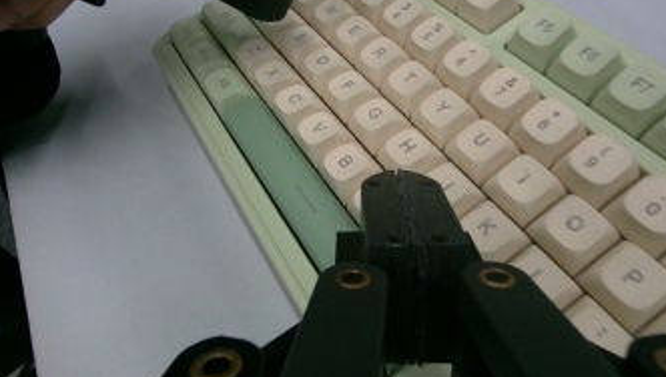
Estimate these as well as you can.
Question: Which is nearest the camera out of point [277, 279] and point [133, 137]? Reply in plain English.
Answer: That's point [277, 279].

Question: From the camera's point of view, is point [598, 1] or point [384, 83] farther away? Reply in plain English.
Answer: Point [598, 1] is deeper.

Question: Work out how far point [442, 373] is from the camera's viewpoint. (in mm) Reply in plain English.
Answer: Point [442, 373] sits about 110 mm away.

Question: How far away does point [500, 273] sit from the point where this was shot (mm)? Reply in plain English.
Answer: Roughly 66 mm from the viewpoint.

Question: is point [103, 173] closer than 110 mm to the camera
Answer: no

